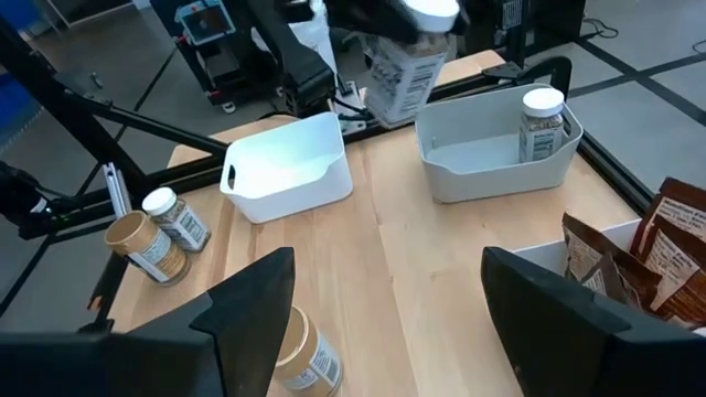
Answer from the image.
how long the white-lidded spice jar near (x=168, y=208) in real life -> 111 millimeters
